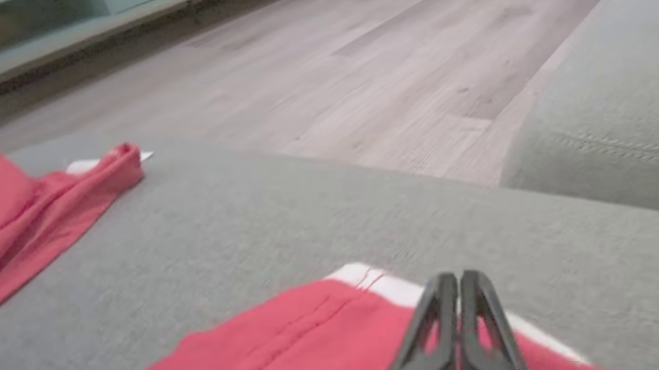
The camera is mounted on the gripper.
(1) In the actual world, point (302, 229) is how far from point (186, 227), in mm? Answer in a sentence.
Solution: Point (302, 229) and point (186, 227) sit about 69 mm from each other.
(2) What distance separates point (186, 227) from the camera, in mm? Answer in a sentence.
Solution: Point (186, 227) lies at roughly 299 mm from the camera.
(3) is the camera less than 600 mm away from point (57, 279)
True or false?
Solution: True.
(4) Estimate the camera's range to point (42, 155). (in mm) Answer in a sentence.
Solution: The distance between the lens and point (42, 155) is 472 mm.
